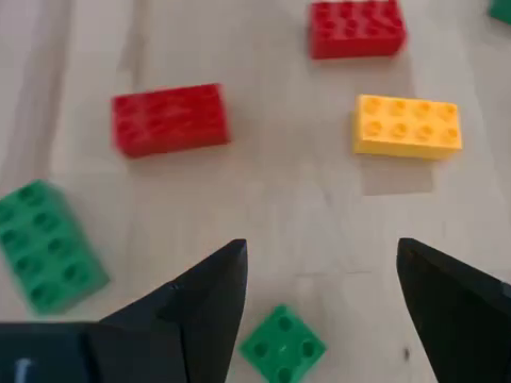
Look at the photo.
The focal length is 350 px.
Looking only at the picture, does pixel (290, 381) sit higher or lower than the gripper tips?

In the picture, pixel (290, 381) appears lower than the gripper tips.

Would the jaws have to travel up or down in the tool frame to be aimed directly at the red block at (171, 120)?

It's up in the gripper's frame.

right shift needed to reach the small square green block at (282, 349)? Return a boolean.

False

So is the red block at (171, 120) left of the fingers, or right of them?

It's left for the red block at (171, 120).

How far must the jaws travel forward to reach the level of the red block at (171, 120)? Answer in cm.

Still 10.0 centimeters.

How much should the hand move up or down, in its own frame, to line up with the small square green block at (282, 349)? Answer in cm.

Shift 7.0 centimeters down.

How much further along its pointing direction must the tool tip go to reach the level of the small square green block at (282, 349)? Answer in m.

Approx. 0.031 meters.

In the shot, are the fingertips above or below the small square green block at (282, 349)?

The fingertips appear above the small square green block at (282, 349) in the shot.

